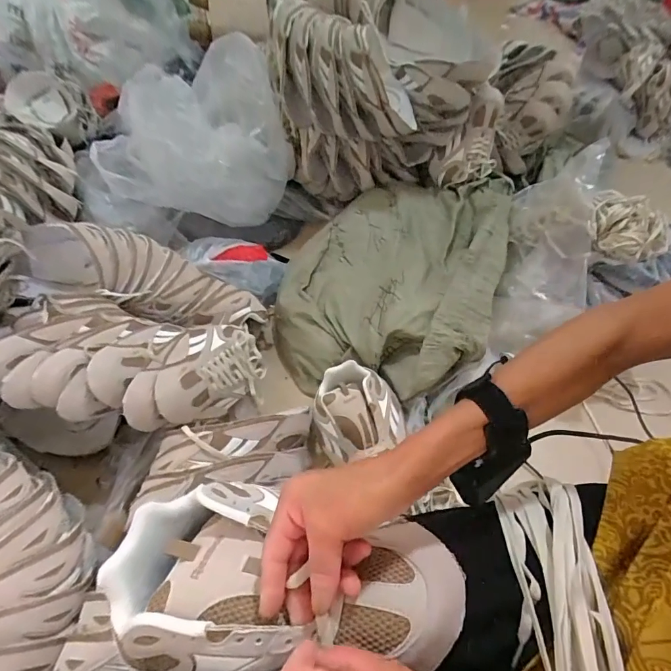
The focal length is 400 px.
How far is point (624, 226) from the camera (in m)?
0.81
